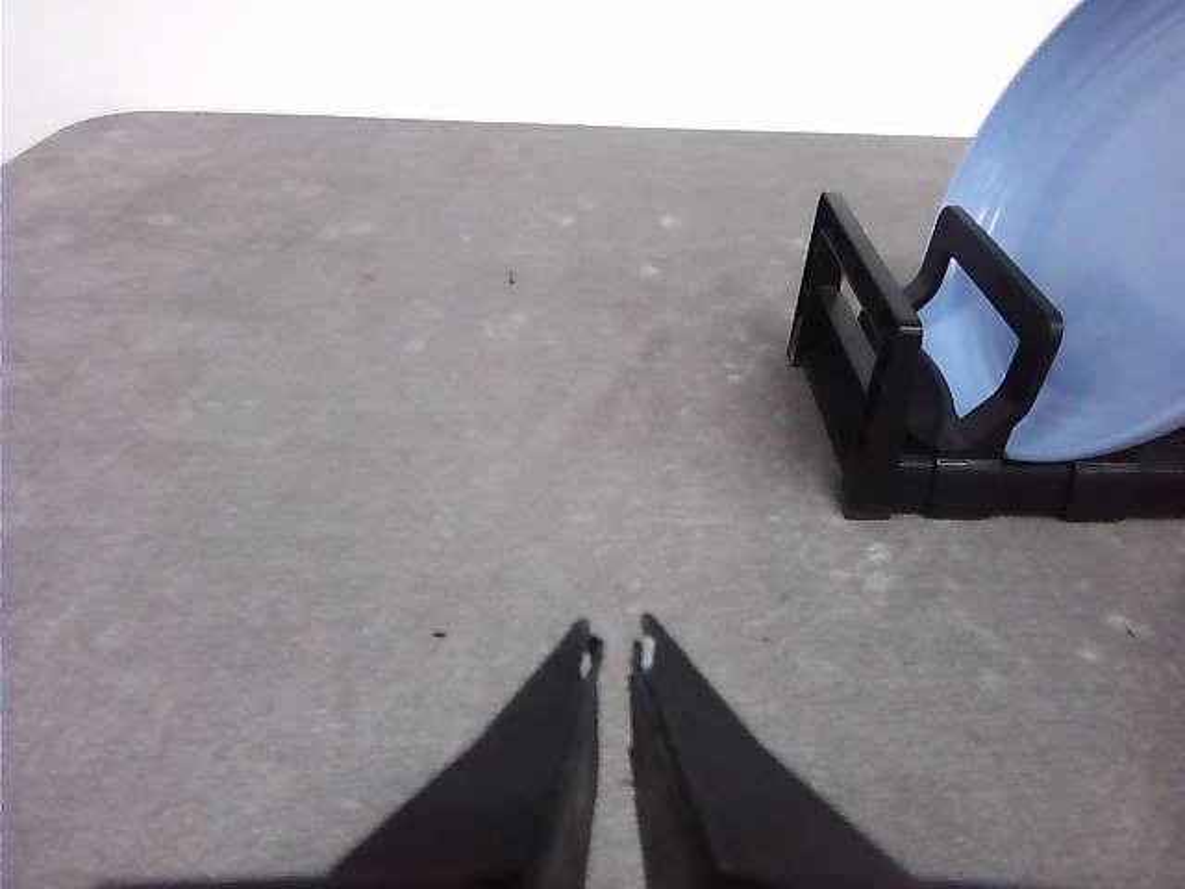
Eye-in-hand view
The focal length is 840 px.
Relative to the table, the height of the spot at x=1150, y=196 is 3.7 in.
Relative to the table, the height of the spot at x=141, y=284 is 0.0 in.
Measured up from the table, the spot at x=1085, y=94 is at 4.6 in.
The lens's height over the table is 8.0 in.
